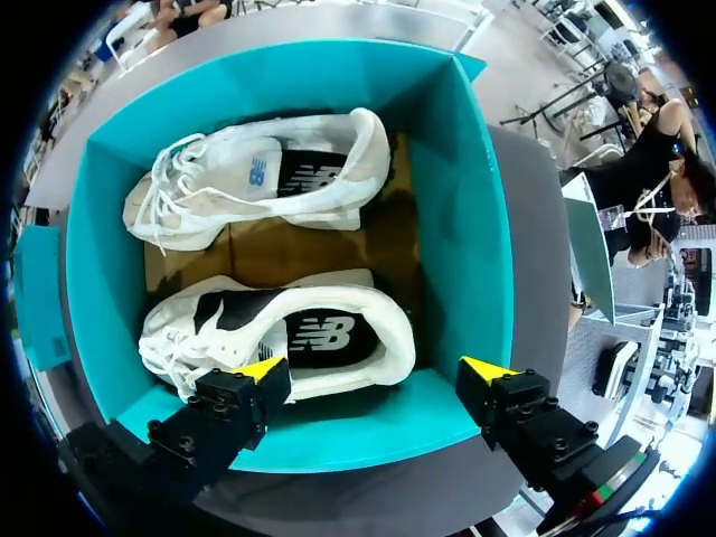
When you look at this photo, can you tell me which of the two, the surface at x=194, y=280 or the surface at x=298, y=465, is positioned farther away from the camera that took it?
The surface at x=194, y=280 is farther.
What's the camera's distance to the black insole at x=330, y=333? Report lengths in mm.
196 mm, roughly.
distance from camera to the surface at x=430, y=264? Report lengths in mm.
235 mm from the camera.
